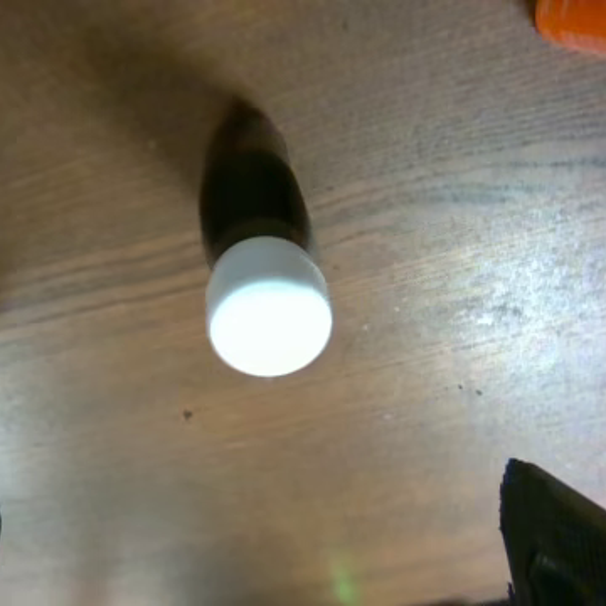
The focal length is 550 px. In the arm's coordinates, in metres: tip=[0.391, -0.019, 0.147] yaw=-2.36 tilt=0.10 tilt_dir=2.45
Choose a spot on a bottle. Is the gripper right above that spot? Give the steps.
Bottle: pixel (268, 297)
Going straight down, the gripper lands at: (226, 354)
Gap right in the image ≈ 0.010 m
Gap up in the image ≈ 0.016 m
Image right, in the arm's axes = (cos(yaw), sin(yaw)) = (cos(-2.36), sin(-2.36)) = (-0.710, -0.704)
Image up, in the arm's axes = (-sin(yaw), cos(yaw)) = (0.704, -0.710)
Move = gap right × image right + gap up × image up = 0.010 × (-0.710, -0.704) + 0.016 × (0.704, -0.710) = (0.004, -0.018) m
New position = tip + move = (0.391, -0.019) + (0.004, -0.018) = (0.395, -0.037) m
Distance to move = √(0.004² + (-0.018)²) = 0.018 m
Lined up (within 0.02 m)? 0.018 < 0.02, so yes
